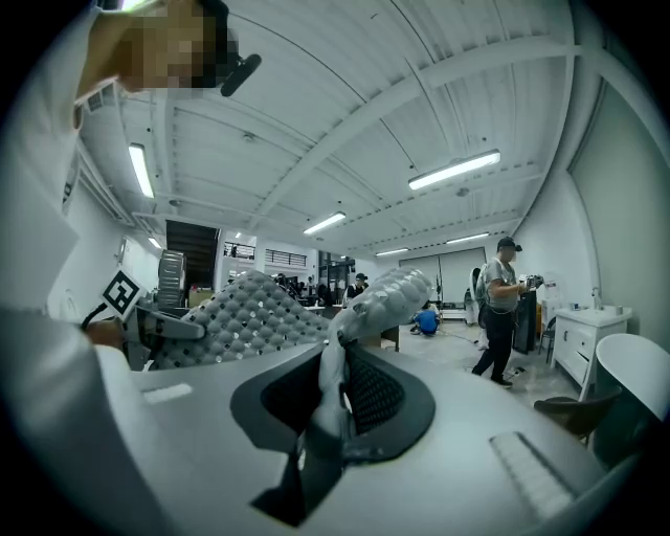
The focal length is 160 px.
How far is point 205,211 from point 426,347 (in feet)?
17.743

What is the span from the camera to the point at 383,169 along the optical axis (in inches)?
77.38

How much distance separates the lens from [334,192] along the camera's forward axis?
8.199 ft

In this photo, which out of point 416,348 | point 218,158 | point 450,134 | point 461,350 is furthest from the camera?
point 416,348

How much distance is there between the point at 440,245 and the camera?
5245mm

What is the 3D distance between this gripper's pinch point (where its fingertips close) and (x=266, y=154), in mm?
2255

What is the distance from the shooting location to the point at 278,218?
3315 mm

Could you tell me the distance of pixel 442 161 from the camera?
169.4 centimetres

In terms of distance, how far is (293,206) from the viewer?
9.507ft

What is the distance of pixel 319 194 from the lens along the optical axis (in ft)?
8.331

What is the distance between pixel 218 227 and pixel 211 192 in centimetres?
111.3

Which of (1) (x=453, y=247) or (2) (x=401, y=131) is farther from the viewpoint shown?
(1) (x=453, y=247)

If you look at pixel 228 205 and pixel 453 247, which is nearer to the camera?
pixel 228 205

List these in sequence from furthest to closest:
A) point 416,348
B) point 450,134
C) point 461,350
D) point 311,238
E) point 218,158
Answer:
1. point 311,238
2. point 416,348
3. point 461,350
4. point 218,158
5. point 450,134

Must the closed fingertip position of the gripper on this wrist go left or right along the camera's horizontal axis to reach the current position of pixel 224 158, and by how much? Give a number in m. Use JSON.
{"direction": "left", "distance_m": 1.470}

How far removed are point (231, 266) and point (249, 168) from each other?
11.262ft

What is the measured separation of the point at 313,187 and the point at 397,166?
4.286 ft

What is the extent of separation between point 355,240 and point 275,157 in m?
3.573

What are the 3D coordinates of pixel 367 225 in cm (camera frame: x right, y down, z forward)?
(71.1, -98.2, 385.7)

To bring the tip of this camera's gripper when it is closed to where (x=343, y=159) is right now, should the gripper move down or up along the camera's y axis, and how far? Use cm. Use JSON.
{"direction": "up", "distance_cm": 140.8}

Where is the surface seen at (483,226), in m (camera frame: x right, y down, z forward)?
(3.665, -0.972, 3.145)

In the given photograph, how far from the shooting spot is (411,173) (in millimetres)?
1991

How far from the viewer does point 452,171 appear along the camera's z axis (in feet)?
4.718

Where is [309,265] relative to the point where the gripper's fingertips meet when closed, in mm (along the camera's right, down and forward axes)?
(-1375, -20, 6988)

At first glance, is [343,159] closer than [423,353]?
Yes

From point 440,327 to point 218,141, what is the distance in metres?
6.266

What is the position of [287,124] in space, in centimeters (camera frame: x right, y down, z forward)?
(-53.6, -144.1, 125.1)
